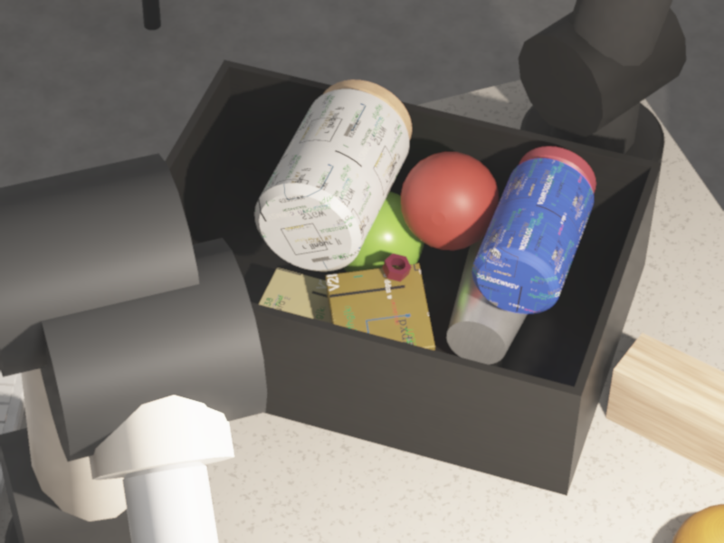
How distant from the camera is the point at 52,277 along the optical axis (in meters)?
1.14

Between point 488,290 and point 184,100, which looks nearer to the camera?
point 488,290

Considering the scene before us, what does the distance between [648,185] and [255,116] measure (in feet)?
1.15

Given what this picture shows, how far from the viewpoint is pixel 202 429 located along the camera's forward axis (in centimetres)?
116.6

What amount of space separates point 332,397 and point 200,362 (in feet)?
1.47

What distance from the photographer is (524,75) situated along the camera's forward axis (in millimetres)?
1760

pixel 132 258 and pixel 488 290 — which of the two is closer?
pixel 132 258

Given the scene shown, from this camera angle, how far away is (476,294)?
1.64 meters

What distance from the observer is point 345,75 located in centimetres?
322.8

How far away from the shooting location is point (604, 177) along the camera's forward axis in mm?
1691

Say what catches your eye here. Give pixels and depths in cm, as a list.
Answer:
- jar (535, 231): 158.7 cm

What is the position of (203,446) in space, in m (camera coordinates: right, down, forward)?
(-0.090, 0.099, 1.164)

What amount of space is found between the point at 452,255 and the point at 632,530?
312 mm

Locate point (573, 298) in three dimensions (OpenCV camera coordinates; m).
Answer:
(0.177, 0.022, 1.724)

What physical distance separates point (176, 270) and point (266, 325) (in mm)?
405

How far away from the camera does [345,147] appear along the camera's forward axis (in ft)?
5.29

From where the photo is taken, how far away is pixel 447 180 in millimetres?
1635

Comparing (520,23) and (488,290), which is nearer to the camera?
(488,290)
